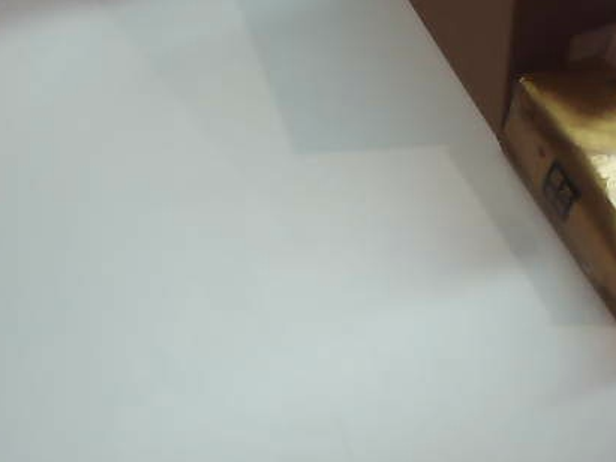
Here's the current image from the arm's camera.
Operator: If I'm looking through this camera, how far away is pixel (x=417, y=441)?
Robot: 32.1 cm
Operator: Let me know the depth of pixel (x=183, y=318).
Robot: 38.0 cm
Operator: Depth order question: does pixel (x=406, y=216) come after pixel (x=412, y=413) going away from the camera?
Robot: Yes
Operator: What's the distance from my viewpoint to pixel (x=501, y=269)?
Robot: 37.5 cm
Operator: Range to pixel (x=445, y=27)?
Robot: 46.4 cm
